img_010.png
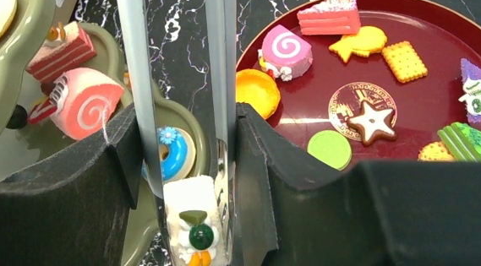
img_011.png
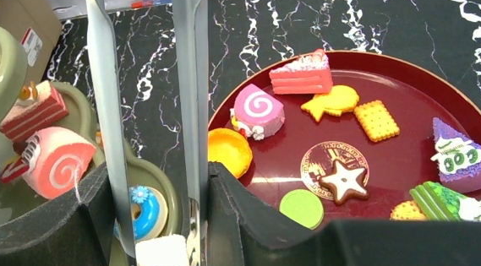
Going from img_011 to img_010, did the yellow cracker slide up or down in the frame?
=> up
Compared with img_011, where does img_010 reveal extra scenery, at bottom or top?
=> bottom
